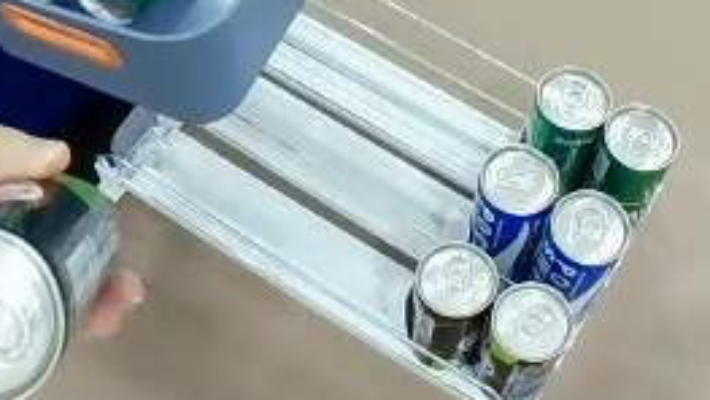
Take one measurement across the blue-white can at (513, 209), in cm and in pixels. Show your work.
Physical size ~ 4.6 cm
Endpoints: (475, 191), (541, 222)
Size in pixels = sqrt((541 - 475)**2 + (222 - 191)**2) = 73 px
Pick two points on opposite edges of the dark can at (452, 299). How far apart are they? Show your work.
Physical size ~ 4.9 cm
Endpoints: (413, 286), (487, 312)
Size in pixels = sqrt((487 - 413)**2 + (312 - 286)**2) = 78 px
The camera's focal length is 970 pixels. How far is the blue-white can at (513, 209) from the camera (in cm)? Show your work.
Distance from the camera = focal length * physical size / size in pixels = 970 * 4.6 / 73 = 61.1 cm
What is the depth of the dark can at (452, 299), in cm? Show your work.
Distance from the camera = focal length * physical size / size in pixels = 970 * 4.9 / 78 = 60.9 cm
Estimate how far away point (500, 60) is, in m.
0.832
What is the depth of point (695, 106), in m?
0.817
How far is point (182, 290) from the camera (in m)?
0.729
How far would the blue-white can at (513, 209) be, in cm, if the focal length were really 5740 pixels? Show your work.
Distance from the camera = focal length * physical size / size in pixels = 5740 * 4.6 / 73 = 361.7 cm
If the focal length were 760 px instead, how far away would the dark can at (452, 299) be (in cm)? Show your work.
Distance from the camera = focal length * physical size / size in pixels = 760 * 4.9 / 78 = 47.7 cm
